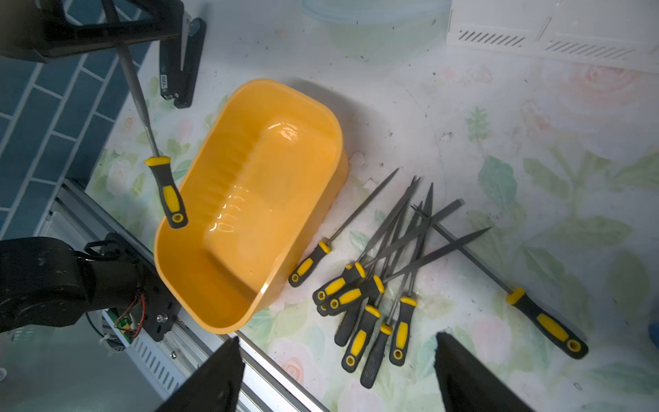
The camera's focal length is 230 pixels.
my fingertips and the tall white slotted organiser near 593,32: how far apart, in cm? Write numbers in words.
Thirty-three centimetres.
